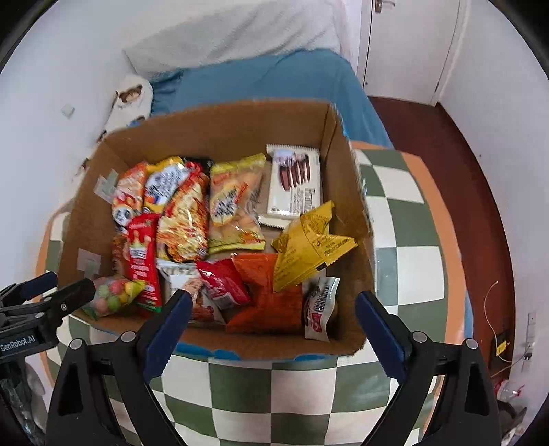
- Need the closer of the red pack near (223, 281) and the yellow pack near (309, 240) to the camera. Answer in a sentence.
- The closer one is the yellow pack.
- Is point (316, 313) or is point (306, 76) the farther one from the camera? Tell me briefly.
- Point (306, 76), by depth.
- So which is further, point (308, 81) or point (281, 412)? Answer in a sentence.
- I think point (308, 81).
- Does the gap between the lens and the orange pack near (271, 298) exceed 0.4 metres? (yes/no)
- no
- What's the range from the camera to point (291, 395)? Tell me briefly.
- Close to 0.207 metres.
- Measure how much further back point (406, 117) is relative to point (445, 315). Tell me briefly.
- Around 1.099 metres, I think.
